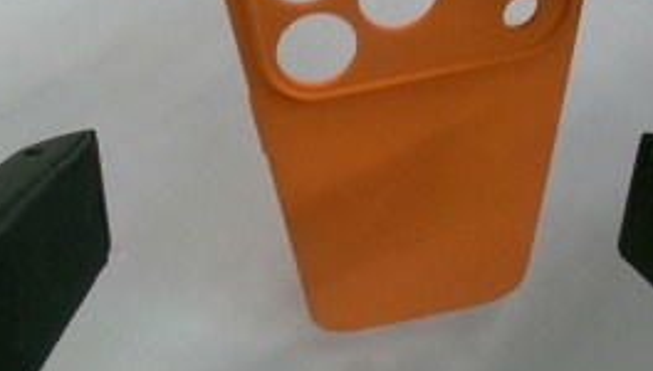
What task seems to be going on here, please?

The gripper seems to be positioned to pick up or put down a phone case.

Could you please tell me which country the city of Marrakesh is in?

Marrakesh is in Morocco.

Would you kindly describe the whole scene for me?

An orange phone case with rounded corners and several round openings near its top is in the middle of the view, with its upper end cut off by the edge of the photo. Two dark gripper fingers are open on the left and right sides. The background is a plain, pale grey surface with soft shadows.

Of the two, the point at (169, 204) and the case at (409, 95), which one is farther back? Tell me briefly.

the point at (169, 204)

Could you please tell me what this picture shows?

The picture shows an orange phone case with camera cutouts against a plain whitish-grey surface, with dark gripper fingers on either side.

